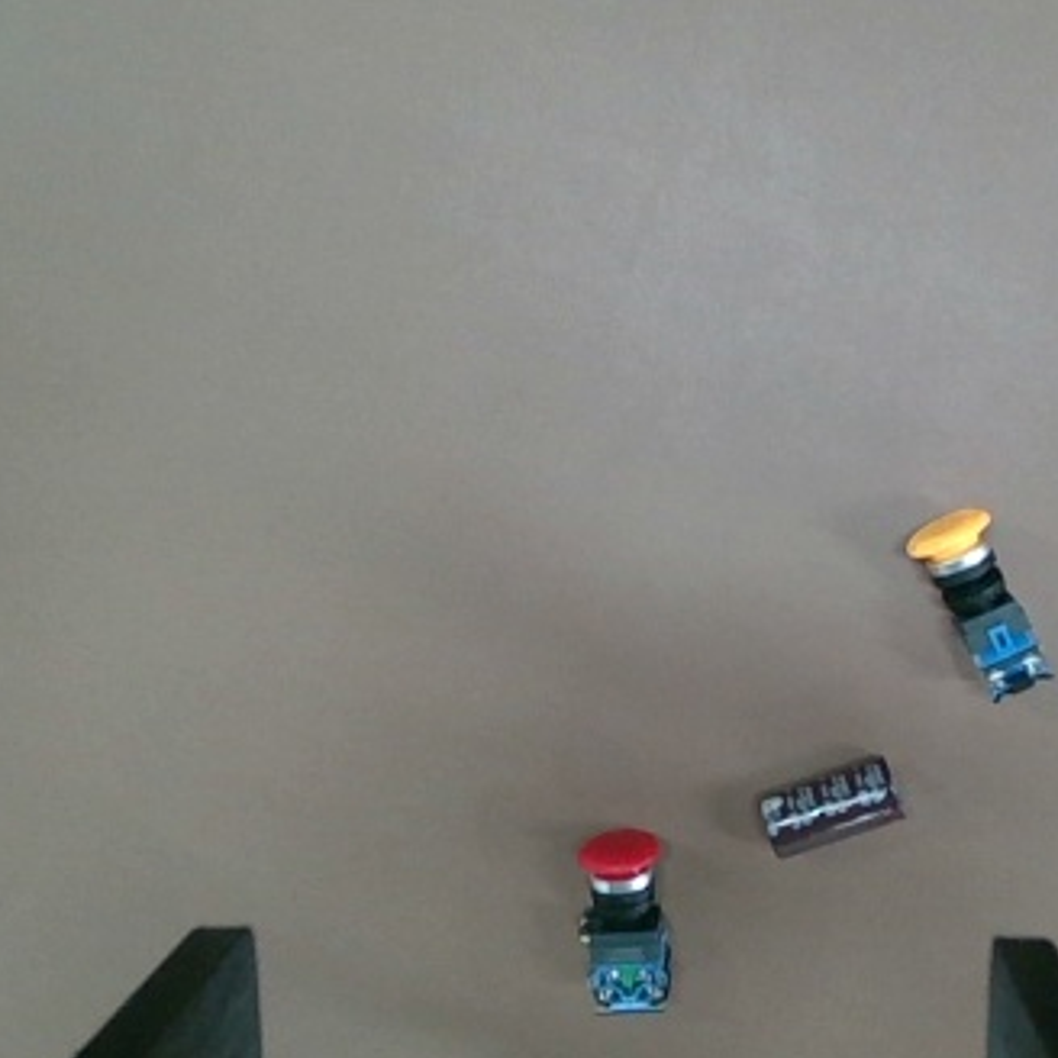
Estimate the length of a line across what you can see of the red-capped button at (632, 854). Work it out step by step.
Actual size: about 3.7 cm
Opposite edges: (582, 854), (662, 854)
Apparent size = 662 - 582 = 80 px
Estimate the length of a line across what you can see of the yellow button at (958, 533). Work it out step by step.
Actual size: about 3.8 cm
Opposite edges: (910, 557), (991, 517)
Apparent size = sqrt((991 - 910)^2 + (557 - 517)^2) = 90 px
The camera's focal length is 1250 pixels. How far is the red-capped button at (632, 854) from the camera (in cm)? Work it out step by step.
Depth = focal length * actual size / apparent size = 1250 * 3.7 / 80 = 57.8 cm
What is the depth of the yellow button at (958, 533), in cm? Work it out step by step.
Depth = focal length * actual size / apparent size = 1250 * 3.8 / 90 = 52.8 cm
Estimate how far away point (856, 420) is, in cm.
56.8
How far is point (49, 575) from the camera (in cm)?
59.3
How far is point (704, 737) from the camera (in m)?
0.585
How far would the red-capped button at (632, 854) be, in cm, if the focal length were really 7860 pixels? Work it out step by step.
Depth = focal length * actual size / apparent size = 7860 * 3.7 / 80 = 363.5 cm
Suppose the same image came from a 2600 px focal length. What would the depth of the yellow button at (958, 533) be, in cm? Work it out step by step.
Depth = focal length * actual size / apparent size = 2600 * 3.8 / 90 = 109.8 cm
